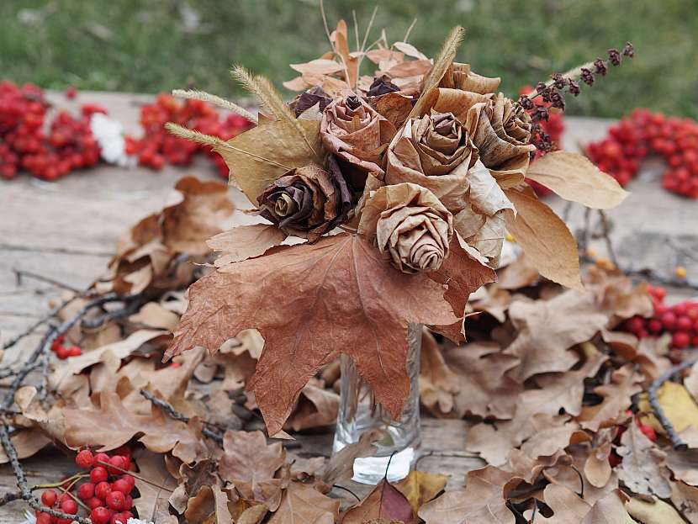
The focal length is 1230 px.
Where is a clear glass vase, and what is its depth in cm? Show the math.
Location: (380, 418)
Edges: (372, 484), (410, 324)
Apparent span = √((410 − 372)² + (484 − 324)²) = 164 px
True span ≈ 10.4 cm
Distance = focal length × true span ÷ apparent span = 1230 × 10.4 ÷ 164 = 78.0 cm
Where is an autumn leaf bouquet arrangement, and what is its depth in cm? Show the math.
Location: (379, 213)
Edges: (167, 354), (628, 44)
Apparent span = √((628 − 167)² + (354 − 44)²) = 556 px
True span ≈ 29.2 cm
Distance = focal length × true span ÷ apparent span = 1230 × 29.2 ÷ 556 = 64.6 cm
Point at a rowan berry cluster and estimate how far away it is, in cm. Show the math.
Location: (176, 145)
Edges: (126, 140), (249, 123)
Apparent span = √((249 − 126)² + (140 − 123)²) = 124 px
True span ≈ 11.7 cm
Distance = focal length × true span ÷ apparent span = 1230 × 11.7 ÷ 124 = 116.1 cm
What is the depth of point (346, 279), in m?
0.635
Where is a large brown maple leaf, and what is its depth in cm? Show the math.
Location: (315, 317)
Edges: (182, 320), (454, 317)
Apparent span = √((454 − 182)² + (320 − 317)²) = 272 px
True span ≈ 14.1 cm
Distance = focal length × true span ÷ apparent span = 1230 × 14.1 ÷ 272 = 63.8 cm
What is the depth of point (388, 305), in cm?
63.2
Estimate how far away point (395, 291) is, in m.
0.634
